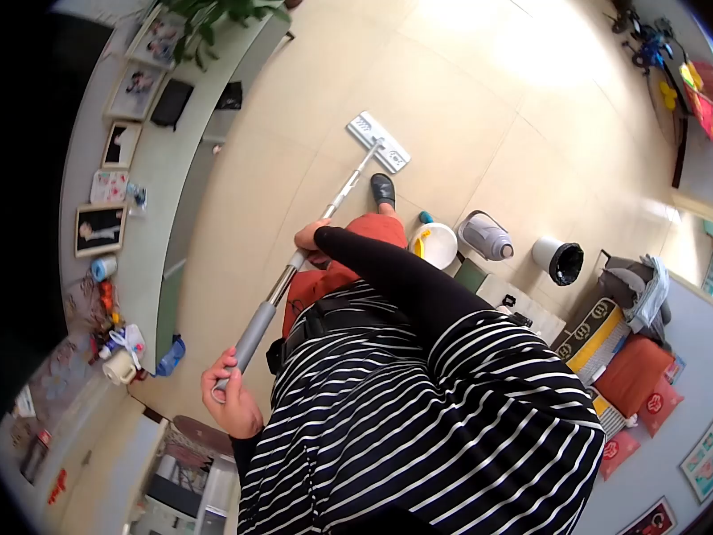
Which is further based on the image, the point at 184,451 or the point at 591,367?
the point at 184,451

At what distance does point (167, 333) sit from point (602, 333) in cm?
254.6

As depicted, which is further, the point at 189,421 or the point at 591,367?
the point at 189,421

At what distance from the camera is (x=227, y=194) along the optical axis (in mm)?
1253

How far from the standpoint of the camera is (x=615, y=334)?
3.593ft

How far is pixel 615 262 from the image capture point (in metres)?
1.20

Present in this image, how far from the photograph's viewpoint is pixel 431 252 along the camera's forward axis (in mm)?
1159

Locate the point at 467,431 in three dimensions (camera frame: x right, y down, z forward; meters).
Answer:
(0.078, 0.117, 0.159)

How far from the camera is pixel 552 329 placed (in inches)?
43.59

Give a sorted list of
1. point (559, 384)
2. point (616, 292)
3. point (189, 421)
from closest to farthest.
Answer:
point (559, 384) < point (616, 292) < point (189, 421)

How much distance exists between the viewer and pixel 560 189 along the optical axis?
1.25 metres

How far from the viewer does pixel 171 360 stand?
133.4 centimetres

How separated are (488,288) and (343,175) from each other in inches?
31.51

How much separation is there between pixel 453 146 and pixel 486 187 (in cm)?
27.5

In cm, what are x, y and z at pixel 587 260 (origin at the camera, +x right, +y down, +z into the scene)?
(157.5, -6.6, 138.0)

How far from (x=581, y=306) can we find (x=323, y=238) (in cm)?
179.7

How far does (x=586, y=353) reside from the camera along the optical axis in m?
1.18

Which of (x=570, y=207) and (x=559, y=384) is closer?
(x=559, y=384)

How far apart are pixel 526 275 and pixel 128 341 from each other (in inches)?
88.43

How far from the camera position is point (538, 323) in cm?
110.8

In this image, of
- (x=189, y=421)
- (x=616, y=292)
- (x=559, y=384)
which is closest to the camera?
(x=559, y=384)

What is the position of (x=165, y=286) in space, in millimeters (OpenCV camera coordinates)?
(-887, 81, 1046)

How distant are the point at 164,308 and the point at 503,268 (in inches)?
71.06
